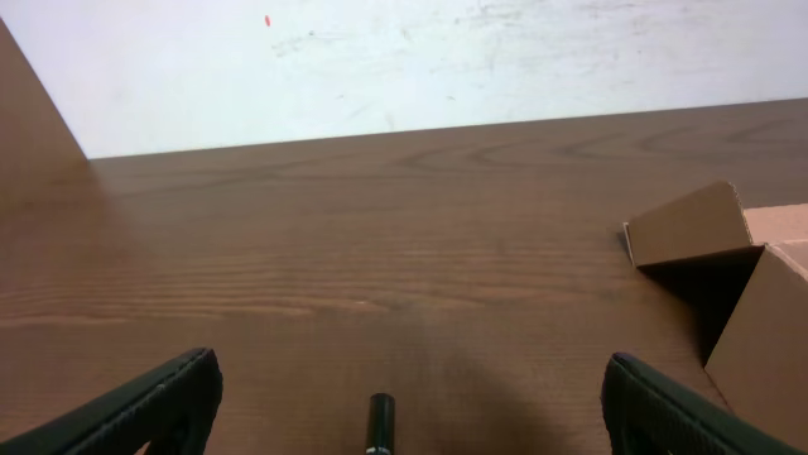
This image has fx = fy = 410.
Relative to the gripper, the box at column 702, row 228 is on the right.
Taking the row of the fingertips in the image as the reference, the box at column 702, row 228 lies above it.
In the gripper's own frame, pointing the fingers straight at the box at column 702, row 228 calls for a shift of 175 mm right and 33 mm down.
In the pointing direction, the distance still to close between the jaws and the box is 146 mm.
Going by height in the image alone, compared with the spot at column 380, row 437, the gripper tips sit higher.
